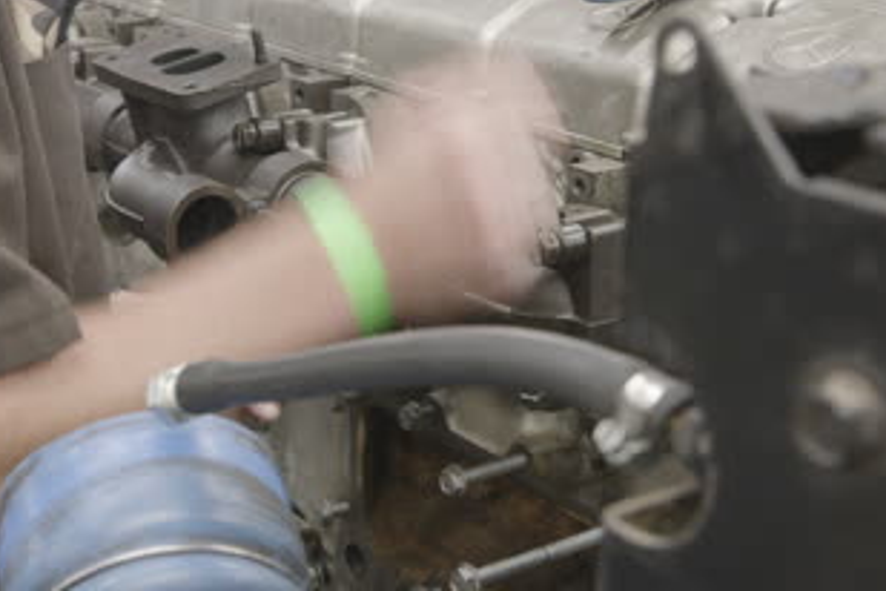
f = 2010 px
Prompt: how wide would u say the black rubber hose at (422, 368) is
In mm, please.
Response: 26

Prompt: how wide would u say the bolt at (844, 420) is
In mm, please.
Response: 43

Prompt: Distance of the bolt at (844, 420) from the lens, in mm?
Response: 875

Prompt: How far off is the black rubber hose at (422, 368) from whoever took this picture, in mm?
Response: 1010

